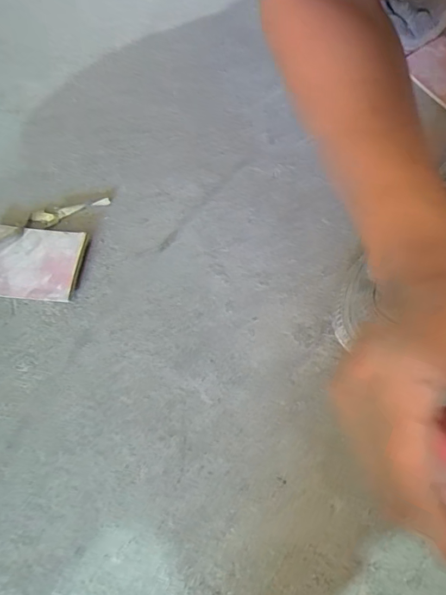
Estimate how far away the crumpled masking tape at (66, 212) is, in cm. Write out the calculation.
Endpoints: (27, 221), (110, 204)
Physical size ~ 8.8 cm
Size in pixels = sqrt((110 - 27)**2 + (221 - 204)**2) = 85 px
Focal length ~ 430 px
Depth = focal length * physical size / size in pixels = 430 * 8.8 / 85 = 44.5 cm
